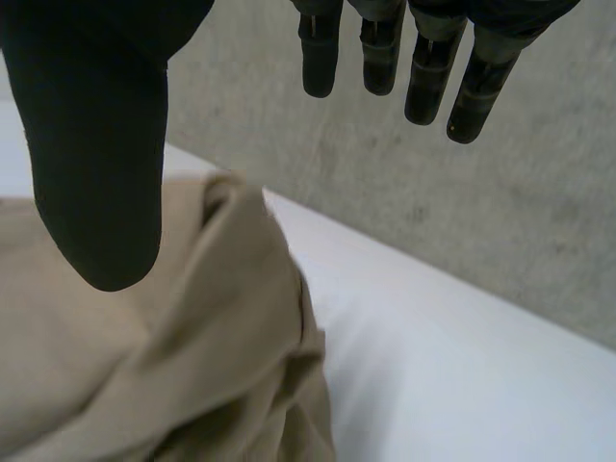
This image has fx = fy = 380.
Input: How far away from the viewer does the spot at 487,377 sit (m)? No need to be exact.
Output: The spot at 487,377 appears at a camera distance of 0.38 m.
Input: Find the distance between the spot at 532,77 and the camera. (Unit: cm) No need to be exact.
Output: Looking through the camera, the spot at 532,77 is about 51 cm away.
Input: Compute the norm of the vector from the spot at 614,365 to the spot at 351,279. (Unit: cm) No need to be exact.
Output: The estimated distance from the spot at 351,279 to the spot at 614,365 is 37 cm.
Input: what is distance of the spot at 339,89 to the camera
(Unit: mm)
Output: The spot at 339,89 lies at roughly 625 mm from the camera.
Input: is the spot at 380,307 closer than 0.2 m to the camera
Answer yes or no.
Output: No
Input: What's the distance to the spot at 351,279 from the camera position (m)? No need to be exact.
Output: The range from the camera to the spot at 351,279 is 0.48 m.
